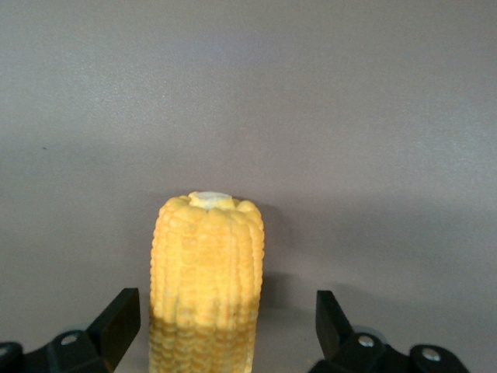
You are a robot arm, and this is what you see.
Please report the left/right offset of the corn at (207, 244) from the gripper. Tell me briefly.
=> For the corn at (207, 244): 0.7 centimetres to the left.
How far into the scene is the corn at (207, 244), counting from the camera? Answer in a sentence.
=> That's 12.0 centimetres.
